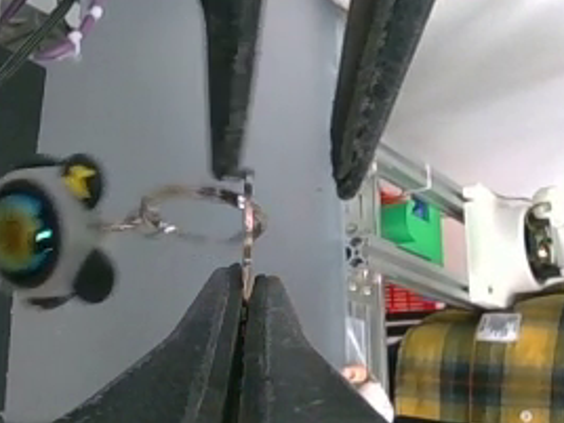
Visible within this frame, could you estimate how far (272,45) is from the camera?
0.76 m

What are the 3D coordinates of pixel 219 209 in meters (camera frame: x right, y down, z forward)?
(-0.049, -0.002, 0.651)

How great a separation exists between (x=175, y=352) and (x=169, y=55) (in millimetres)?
546

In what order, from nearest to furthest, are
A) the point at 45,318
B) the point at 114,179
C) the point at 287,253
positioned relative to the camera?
the point at 45,318, the point at 114,179, the point at 287,253

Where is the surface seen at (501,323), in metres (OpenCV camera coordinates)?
(0.281, 0.143, 1.057)

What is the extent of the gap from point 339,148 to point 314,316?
0.61 metres

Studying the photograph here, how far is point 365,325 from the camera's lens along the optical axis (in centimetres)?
81.5

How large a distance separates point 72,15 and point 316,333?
0.35m

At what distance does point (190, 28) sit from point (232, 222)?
15.8 cm

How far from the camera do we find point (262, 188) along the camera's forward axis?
0.71 m

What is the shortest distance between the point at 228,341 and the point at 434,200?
885mm

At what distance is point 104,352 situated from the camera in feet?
1.72

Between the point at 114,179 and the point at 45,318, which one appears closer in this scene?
the point at 45,318

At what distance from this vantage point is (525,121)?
1627 mm

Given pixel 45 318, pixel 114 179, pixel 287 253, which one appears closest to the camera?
pixel 45 318

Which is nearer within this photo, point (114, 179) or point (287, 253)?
point (114, 179)

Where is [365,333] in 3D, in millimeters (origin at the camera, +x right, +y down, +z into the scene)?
(82, 120, 813)

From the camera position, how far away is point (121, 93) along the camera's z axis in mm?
576

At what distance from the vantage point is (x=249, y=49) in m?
0.12

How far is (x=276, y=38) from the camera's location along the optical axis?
0.77m

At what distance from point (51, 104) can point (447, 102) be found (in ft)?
3.69

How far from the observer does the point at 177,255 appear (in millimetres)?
598
